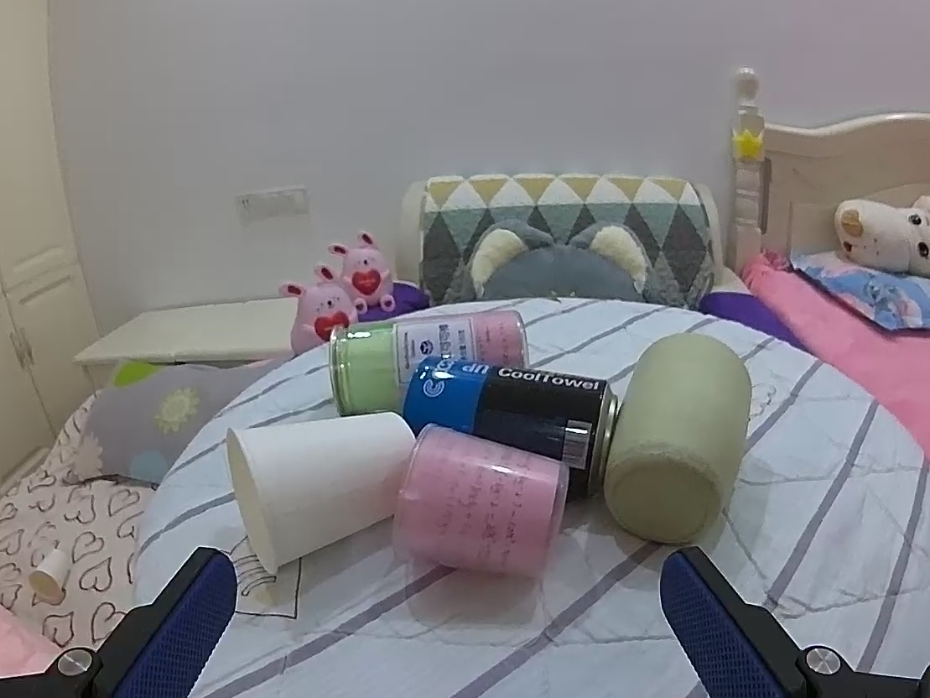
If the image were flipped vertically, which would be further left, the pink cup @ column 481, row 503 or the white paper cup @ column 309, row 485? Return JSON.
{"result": "the white paper cup"}
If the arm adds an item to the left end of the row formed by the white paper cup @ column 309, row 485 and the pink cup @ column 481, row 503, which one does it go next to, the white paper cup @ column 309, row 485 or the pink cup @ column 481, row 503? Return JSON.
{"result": "the white paper cup"}
